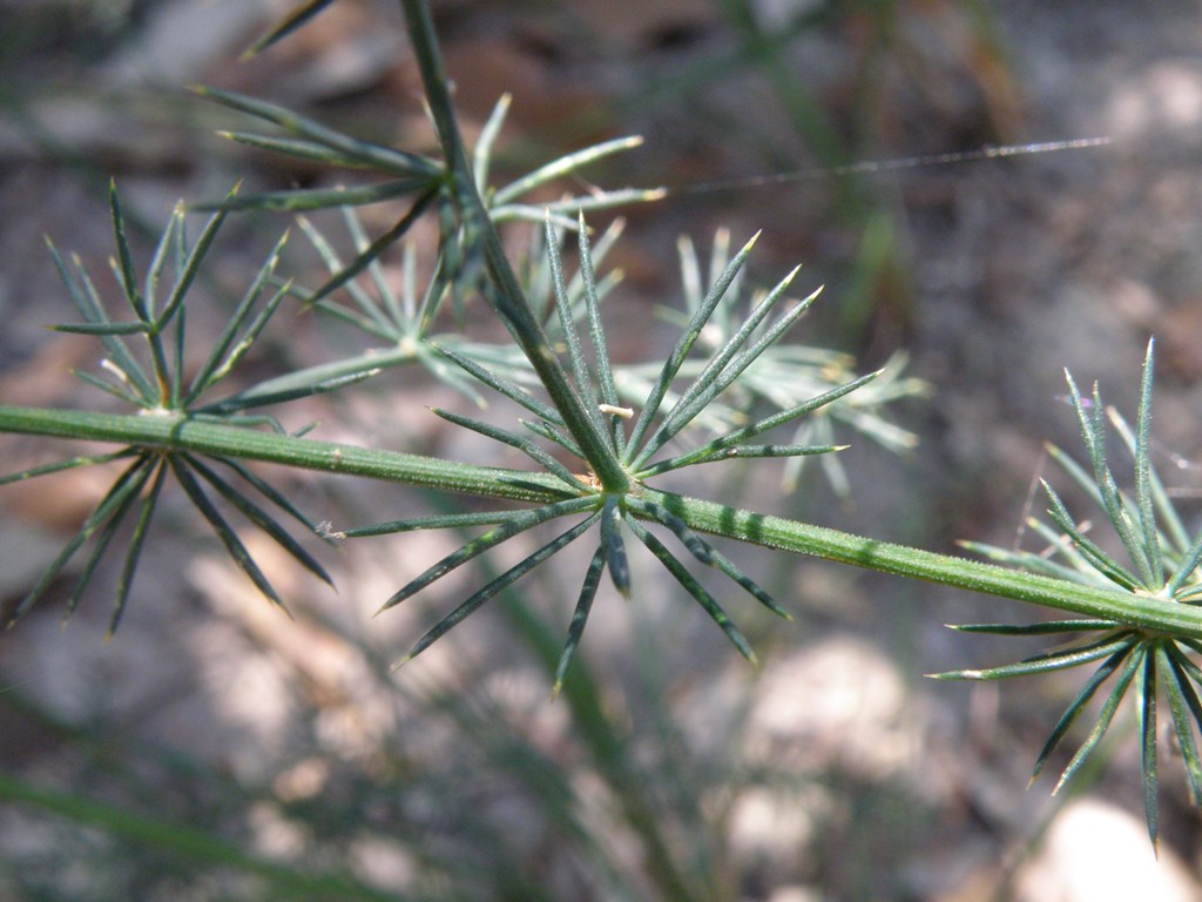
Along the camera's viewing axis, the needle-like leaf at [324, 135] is three inches out.
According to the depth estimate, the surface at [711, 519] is three inches from the camera.
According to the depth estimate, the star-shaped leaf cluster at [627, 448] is three inches from the camera.
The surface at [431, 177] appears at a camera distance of three inches.
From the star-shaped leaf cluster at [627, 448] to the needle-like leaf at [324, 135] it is one inch.
